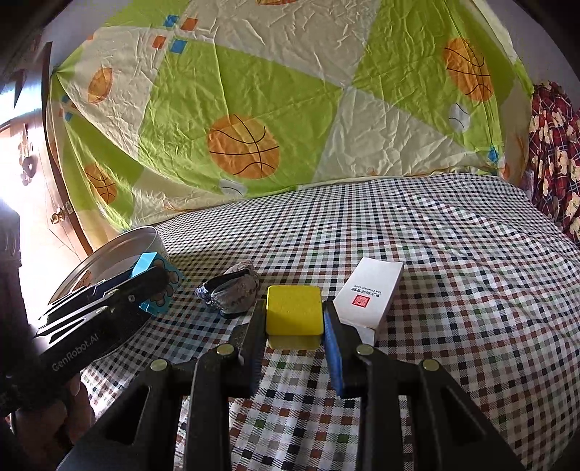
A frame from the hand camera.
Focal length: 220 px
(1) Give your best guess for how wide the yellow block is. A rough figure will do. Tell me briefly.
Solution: Somewhere near 1 in.
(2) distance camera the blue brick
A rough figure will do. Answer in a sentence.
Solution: I'd estimate 6 in.
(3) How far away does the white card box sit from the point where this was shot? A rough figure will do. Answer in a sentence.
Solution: I'd estimate 6 in.
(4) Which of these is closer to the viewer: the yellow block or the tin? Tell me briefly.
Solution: The yellow block, by the look of it.
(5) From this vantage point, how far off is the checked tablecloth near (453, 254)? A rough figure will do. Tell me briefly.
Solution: Roughly 8 in.
